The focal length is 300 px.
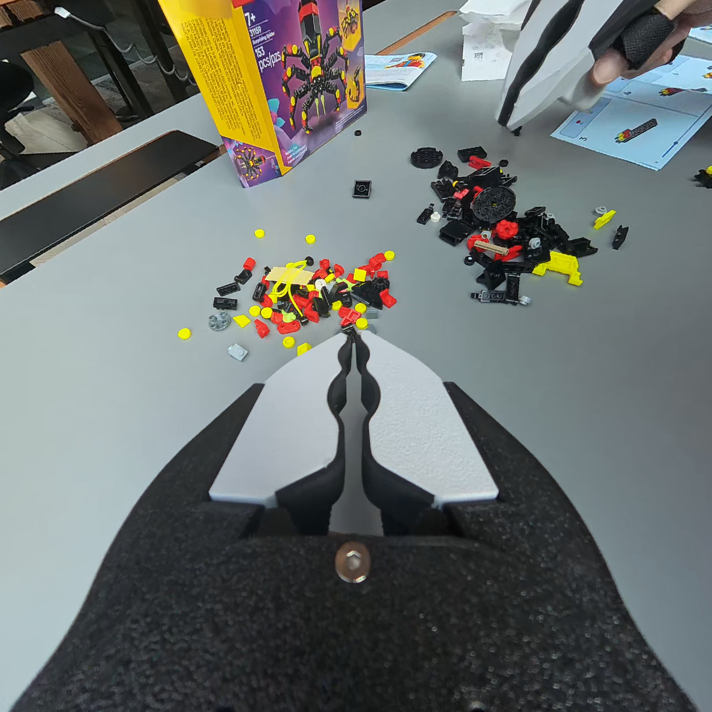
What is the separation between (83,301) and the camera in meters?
0.242

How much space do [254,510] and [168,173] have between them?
1.330 feet

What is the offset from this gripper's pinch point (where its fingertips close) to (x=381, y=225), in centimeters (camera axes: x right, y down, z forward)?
(2.2, -10.4, 11.7)

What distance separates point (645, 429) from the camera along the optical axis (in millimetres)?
159

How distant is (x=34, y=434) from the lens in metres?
0.186

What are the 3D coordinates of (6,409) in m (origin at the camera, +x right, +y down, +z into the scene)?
(-0.229, 0.035, 0.196)

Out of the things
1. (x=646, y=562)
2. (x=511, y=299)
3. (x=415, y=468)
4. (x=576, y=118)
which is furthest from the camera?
(x=576, y=118)

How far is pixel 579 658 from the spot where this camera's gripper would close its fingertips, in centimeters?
11.9

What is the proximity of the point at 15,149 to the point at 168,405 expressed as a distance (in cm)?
220.5

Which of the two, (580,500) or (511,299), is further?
(511,299)

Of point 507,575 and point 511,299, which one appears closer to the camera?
point 507,575

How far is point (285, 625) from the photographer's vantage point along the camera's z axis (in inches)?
1.67

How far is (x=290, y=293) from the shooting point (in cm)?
21.1

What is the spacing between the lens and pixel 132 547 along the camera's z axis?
54 mm

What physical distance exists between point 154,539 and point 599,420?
0.201 metres

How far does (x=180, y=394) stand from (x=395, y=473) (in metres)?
0.174

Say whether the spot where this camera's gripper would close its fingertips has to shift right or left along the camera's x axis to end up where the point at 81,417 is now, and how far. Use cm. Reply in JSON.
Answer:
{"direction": "left", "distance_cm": 17.4}

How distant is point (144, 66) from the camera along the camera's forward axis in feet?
8.567

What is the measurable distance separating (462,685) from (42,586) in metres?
0.209

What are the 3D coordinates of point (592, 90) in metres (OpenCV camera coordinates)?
(0.176, -0.198, 0.222)

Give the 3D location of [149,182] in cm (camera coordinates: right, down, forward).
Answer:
(-22.6, -19.0, 32.6)

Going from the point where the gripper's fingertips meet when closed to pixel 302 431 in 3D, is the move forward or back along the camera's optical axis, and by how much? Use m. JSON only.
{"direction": "back", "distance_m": 0.066}

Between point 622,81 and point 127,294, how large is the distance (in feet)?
1.701

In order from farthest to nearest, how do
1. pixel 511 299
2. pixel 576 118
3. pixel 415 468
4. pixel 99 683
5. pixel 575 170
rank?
pixel 576 118 > pixel 575 170 > pixel 511 299 > pixel 415 468 > pixel 99 683

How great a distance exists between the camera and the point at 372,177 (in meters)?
0.298

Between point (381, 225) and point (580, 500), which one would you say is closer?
point (580, 500)

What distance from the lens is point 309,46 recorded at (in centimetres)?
27.0
